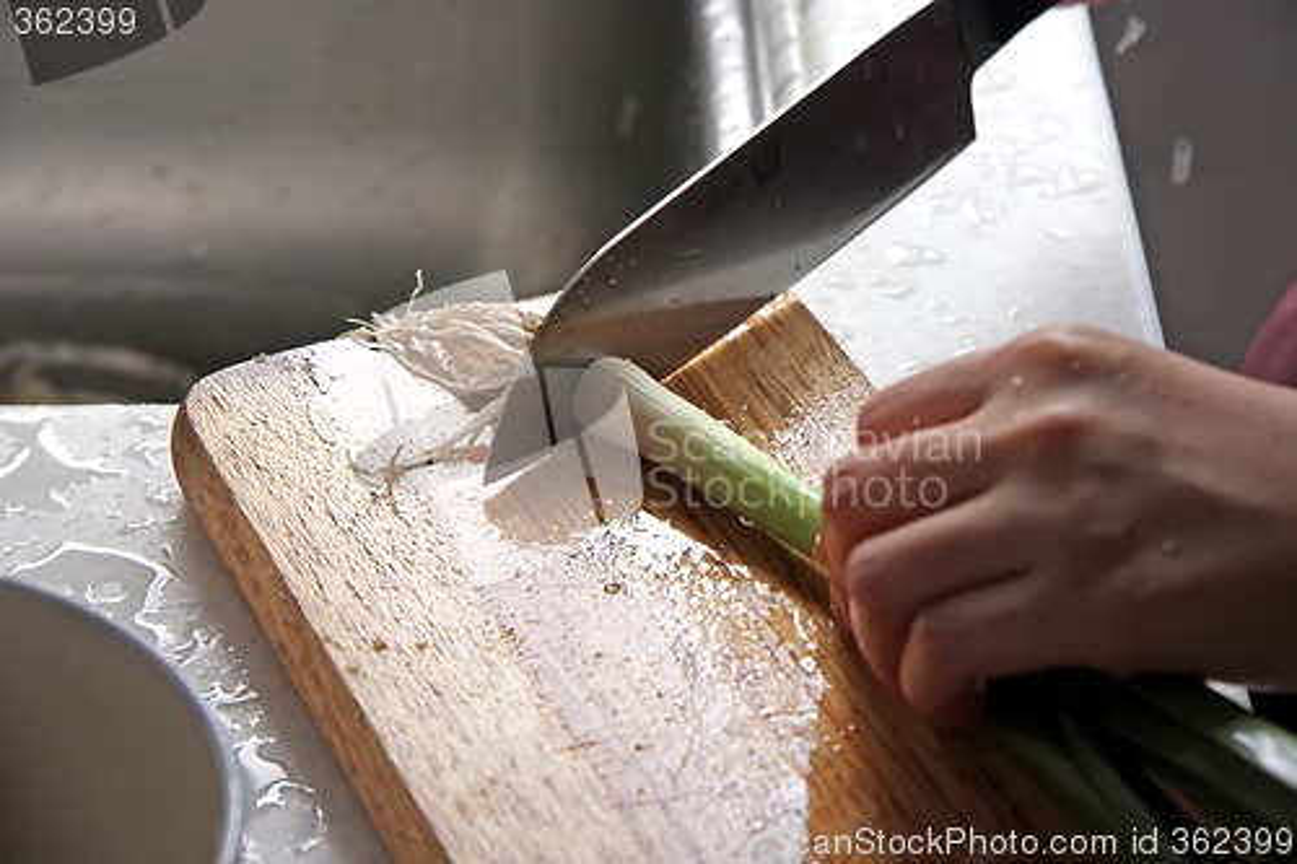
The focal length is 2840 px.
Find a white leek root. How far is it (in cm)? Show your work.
Pixel: (455, 356)
Opposite edges: (377, 312), (507, 387)
Size in the image = sqrt((507 - 377)^2 + (387 - 312)^2) = 150 px
Physical size: about 5.0 cm
Distance = focal length * physical size / size in the image = 2840 * 5.0 / 150 = 94.7 cm
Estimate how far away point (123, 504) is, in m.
0.917
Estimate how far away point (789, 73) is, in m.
1.161
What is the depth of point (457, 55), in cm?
125.5
